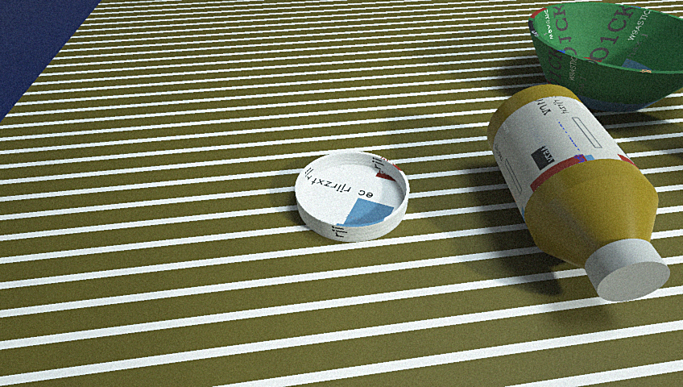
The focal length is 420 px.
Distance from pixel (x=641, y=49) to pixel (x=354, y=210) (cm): 33
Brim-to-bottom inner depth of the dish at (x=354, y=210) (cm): 1
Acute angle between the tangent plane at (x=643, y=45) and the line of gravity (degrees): 32
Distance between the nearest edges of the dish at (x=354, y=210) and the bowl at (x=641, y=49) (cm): 16
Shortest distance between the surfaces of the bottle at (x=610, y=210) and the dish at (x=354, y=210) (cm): 6
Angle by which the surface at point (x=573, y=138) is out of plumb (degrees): 76
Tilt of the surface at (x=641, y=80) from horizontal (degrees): 61
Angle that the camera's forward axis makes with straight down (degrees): 48
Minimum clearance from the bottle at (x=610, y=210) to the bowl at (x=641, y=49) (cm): 6
